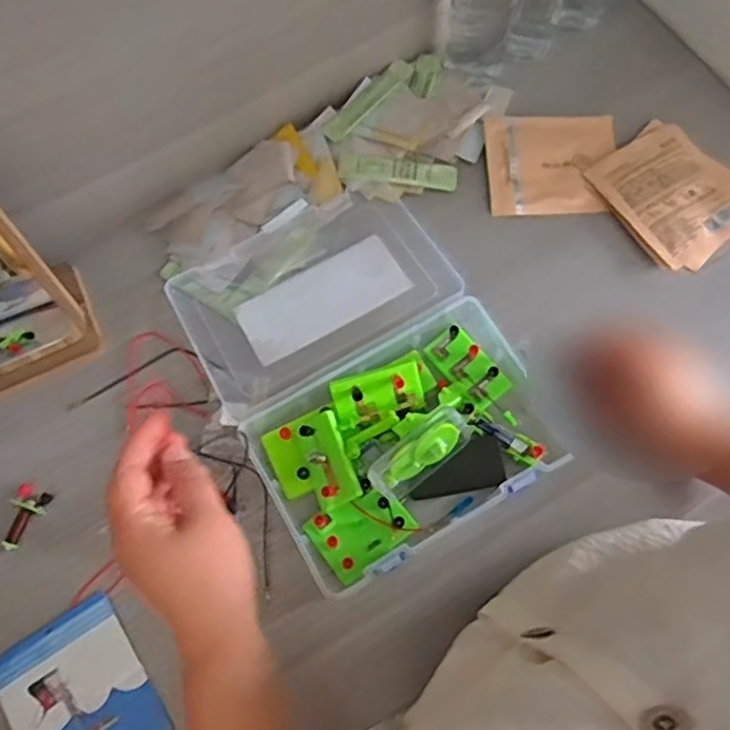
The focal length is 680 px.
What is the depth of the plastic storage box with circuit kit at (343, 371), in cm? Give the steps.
Edge pixels: (280, 226), (451, 531)
True size ~ 29.6 cm
Size in pixels = sqrt((451 - 280)**2 + (531 - 226)**2) = 350 px
Depth = focal length * true size / size in pixels = 680 * 29.6 / 350 = 57.5 cm
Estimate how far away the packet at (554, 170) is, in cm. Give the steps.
Edge pixels: (485, 149), (615, 149)
True size ~ 12.6 cm
Size in pixels = 615 - 485 = 130 px
Depth = focal length * true size / size in pixels = 680 * 12.6 / 130 = 65.9 cm
